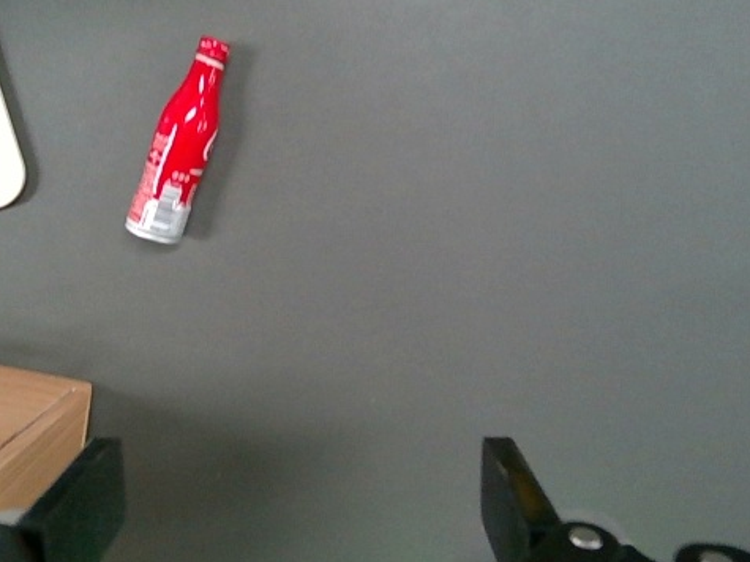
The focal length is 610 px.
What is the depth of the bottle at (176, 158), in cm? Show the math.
Actual size: about 19.1 cm
Edge pixels: (150, 238), (216, 39)
Size in pixels = sqrt((216 - 150)^2 + (238 - 39)^2) = 210 px
Depth = focal length * actual size / size in pixels = 610 * 19.1 / 210 = 55.5 cm
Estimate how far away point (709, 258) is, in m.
0.60
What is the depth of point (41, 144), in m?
0.59
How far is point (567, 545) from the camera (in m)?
0.09
